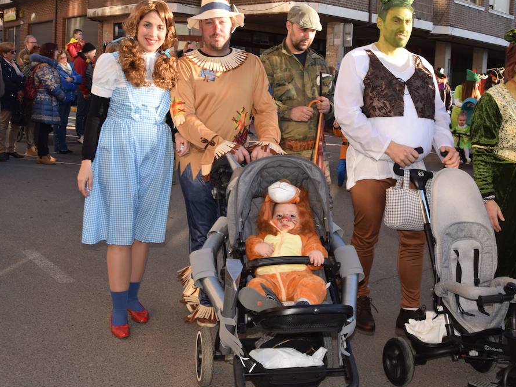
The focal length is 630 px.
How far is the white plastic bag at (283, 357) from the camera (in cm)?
303.1
